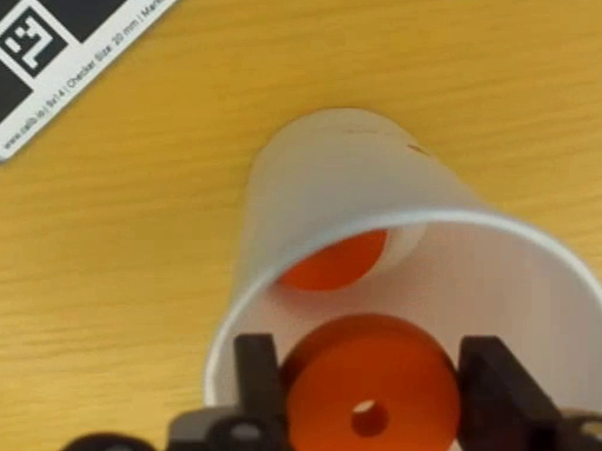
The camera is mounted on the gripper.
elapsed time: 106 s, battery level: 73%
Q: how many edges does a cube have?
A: 12 edges
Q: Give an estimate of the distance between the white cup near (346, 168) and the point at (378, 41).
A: 7.6 centimetres
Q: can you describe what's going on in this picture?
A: a dark gripper is holding a round orange object with a small hole in it over the opening of a white cup. there's another orange object down inside the cup. the cup is on a yellowish wood-grain surface, with part of a black and white checker board in the top left corner.
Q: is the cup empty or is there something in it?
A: it's not empty, there's an orange object inside it.
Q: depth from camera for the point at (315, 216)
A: 17.5 centimetres
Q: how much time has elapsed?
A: 106 s have elapsed.
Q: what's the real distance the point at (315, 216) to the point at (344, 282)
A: 10.6 centimetres
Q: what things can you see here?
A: a white cup, two orange objects, dark gripper fingers, a wood-grain surface and the corner of a black and white checker board.
